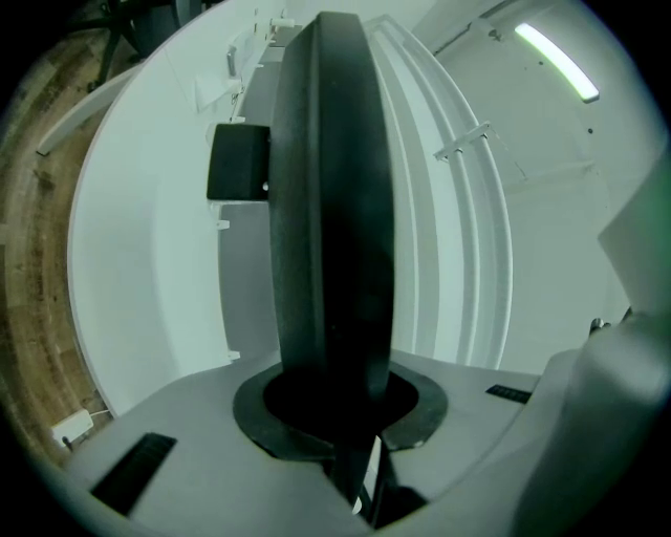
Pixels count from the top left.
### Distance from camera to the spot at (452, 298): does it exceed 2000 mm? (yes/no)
no

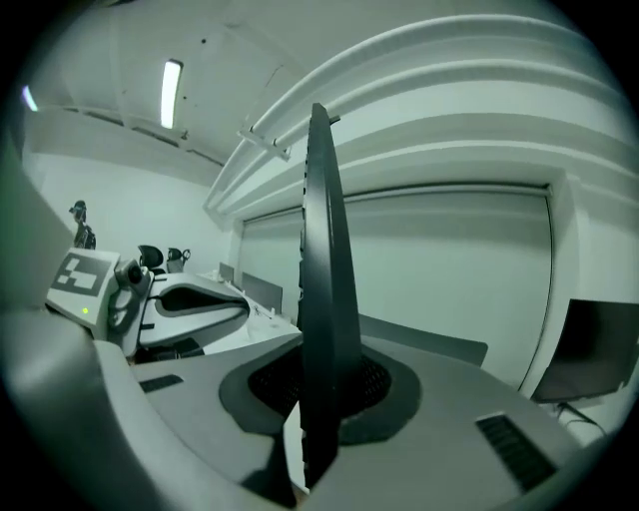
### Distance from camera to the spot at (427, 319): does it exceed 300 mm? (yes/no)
yes

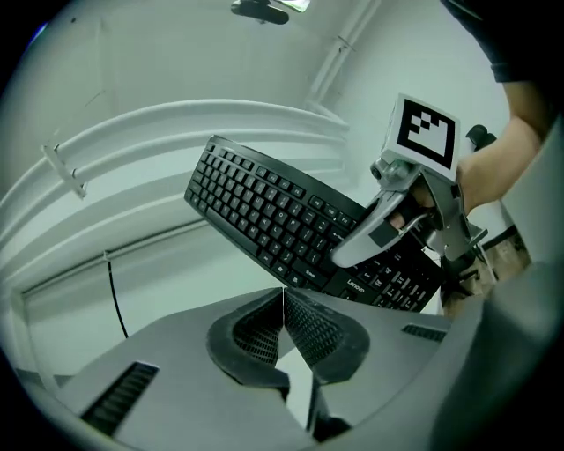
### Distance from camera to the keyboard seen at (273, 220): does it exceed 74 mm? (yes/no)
yes

